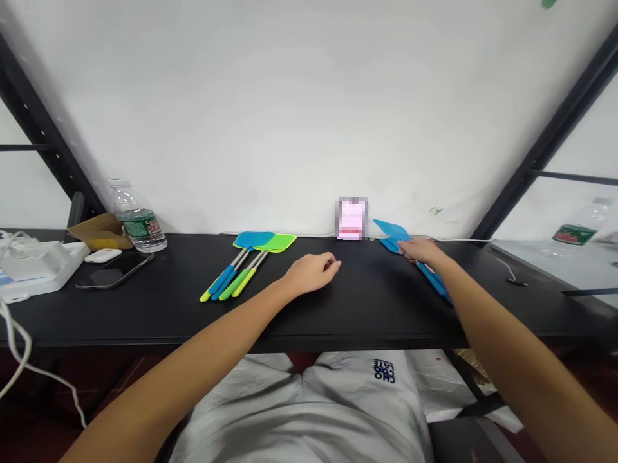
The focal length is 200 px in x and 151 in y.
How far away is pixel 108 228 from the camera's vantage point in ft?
1.757

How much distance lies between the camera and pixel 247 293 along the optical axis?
0.396 metres

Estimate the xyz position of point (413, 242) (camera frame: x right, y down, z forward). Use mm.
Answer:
(237, 33, 454)

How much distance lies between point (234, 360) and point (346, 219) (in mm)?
456

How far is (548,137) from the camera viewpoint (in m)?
0.472

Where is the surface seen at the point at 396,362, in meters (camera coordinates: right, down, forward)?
(0.181, 0.357, 0.415)

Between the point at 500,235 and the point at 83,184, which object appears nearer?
the point at 83,184

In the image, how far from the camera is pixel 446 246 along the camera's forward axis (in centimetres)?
66.1

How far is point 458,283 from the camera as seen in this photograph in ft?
1.091

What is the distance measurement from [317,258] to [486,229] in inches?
24.47

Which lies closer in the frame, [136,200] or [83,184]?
[136,200]

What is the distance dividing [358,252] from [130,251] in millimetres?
587

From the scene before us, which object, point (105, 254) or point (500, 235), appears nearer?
point (105, 254)

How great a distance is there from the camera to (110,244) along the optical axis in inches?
20.28

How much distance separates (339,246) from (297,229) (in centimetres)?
14.2

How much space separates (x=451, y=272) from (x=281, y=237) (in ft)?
1.366

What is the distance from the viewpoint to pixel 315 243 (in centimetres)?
61.5

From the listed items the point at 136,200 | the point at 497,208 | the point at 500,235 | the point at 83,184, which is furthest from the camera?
the point at 500,235

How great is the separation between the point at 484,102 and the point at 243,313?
0.734 m

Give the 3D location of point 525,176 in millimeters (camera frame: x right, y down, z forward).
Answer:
(577, -196, 528)

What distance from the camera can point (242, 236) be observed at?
1.985 feet

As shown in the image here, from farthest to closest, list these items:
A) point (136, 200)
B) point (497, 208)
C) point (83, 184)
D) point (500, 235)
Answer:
point (500, 235)
point (497, 208)
point (83, 184)
point (136, 200)

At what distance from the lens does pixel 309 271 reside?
1.170ft
